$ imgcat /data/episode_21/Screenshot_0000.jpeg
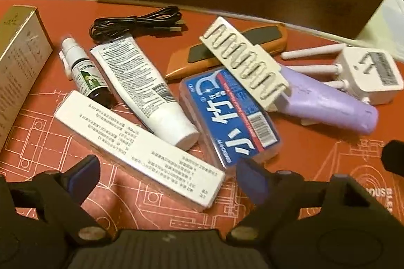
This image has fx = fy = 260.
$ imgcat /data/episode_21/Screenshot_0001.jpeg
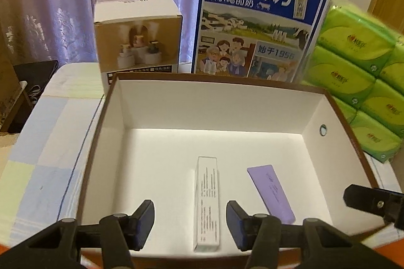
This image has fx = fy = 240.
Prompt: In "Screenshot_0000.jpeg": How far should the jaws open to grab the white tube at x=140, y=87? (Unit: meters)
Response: ~0.039 m

